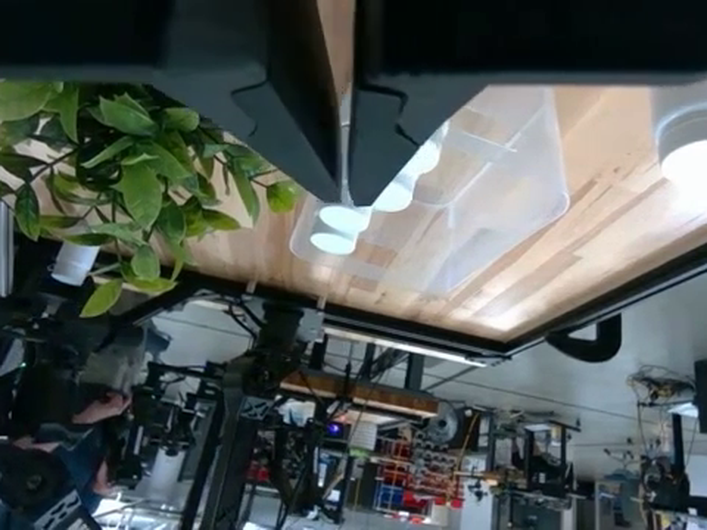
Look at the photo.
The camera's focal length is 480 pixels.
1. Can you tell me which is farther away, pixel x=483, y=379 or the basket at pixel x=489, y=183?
pixel x=483, y=379
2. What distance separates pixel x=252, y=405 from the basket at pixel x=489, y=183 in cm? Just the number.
47.8
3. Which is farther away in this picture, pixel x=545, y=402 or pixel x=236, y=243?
pixel x=545, y=402
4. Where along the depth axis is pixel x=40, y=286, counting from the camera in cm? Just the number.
71.0
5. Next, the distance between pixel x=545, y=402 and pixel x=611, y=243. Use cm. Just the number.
454.6
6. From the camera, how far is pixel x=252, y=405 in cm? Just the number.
68.4
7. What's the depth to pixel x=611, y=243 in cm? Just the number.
43.6
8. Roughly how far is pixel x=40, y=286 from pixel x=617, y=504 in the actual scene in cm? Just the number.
529.0
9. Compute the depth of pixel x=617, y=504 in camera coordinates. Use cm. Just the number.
442.1
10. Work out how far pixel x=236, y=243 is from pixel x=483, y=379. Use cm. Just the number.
381.4
